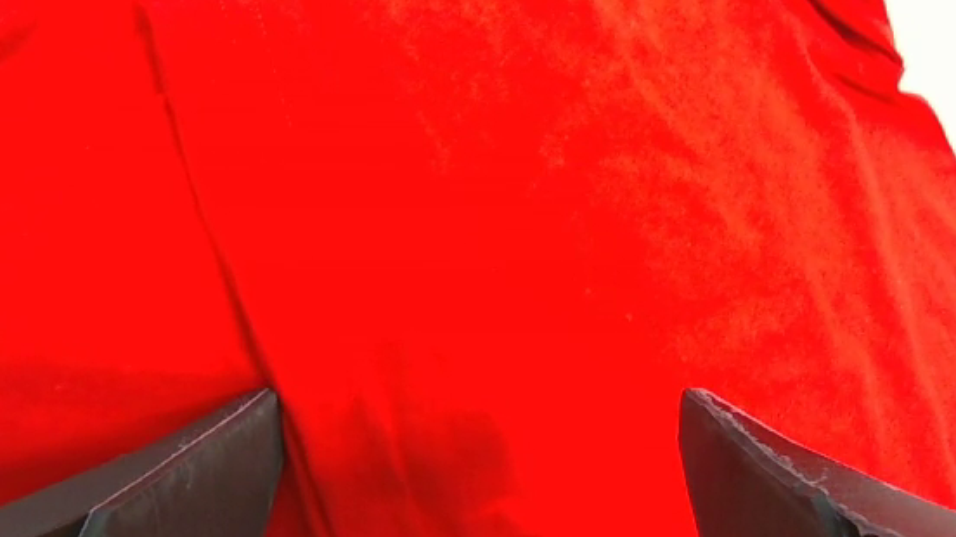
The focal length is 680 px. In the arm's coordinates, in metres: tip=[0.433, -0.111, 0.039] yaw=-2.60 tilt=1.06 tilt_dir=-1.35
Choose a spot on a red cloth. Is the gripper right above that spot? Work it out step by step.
Red cloth: pixel (480, 161)
Where the gripper would land: (431, 402)
Offset right in the image ≈ 0.013 m
Offset up in the image ≈ 0.064 m
Image right, in the arm's axes = (cos(yaw), sin(yaw)) = (cos(-2.60), sin(-2.60)) = (-0.857, -0.516)
Image up, in the arm's axes = (-sin(yaw), cos(yaw)) = (0.516, -0.857)
Move = offset right · image right + offset up · image up = 0.013 · (-0.857, -0.516) + 0.064 · (0.516, -0.857) = (0.022, -0.062) m
Goal = tip + move = (0.433, -0.111) + (0.022, -0.062) = (0.455, -0.173) m
Distance to move = √(0.022² + (-0.062)²) = 0.066 m
Lined up (within 0.02 m)? 0.066 ≥ 0.02, so no
